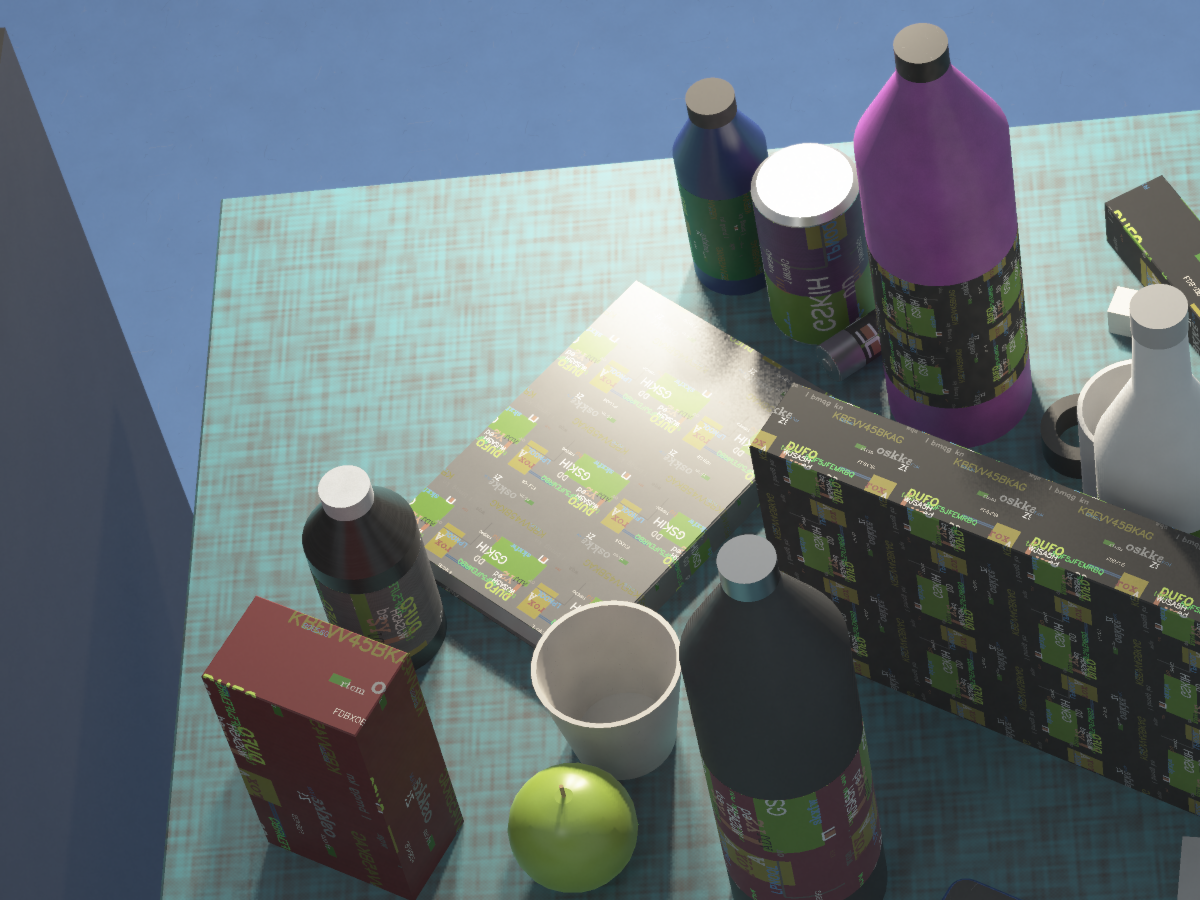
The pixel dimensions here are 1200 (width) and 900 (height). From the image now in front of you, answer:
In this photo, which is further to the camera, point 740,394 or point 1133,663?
point 740,394

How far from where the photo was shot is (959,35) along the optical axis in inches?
146.33

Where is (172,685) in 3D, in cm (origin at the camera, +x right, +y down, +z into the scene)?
(-30.2, 16.7, 272.2)

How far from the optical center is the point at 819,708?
1.956m

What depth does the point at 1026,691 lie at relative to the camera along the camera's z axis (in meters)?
2.142

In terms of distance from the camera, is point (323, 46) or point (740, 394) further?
point (323, 46)

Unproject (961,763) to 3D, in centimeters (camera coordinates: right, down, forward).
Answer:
(20.5, 17.8, 218.8)

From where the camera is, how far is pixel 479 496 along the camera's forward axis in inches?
91.35

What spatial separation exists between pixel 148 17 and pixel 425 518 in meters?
1.682

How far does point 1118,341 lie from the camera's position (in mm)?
2354

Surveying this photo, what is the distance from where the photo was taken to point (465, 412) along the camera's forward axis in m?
2.394

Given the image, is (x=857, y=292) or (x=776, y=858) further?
(x=857, y=292)

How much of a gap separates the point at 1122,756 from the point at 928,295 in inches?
11.29

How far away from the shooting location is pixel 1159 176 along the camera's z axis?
2.379 m

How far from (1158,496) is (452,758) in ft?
1.491

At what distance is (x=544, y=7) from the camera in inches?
150.36

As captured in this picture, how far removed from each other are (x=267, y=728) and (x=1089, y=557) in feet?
1.490
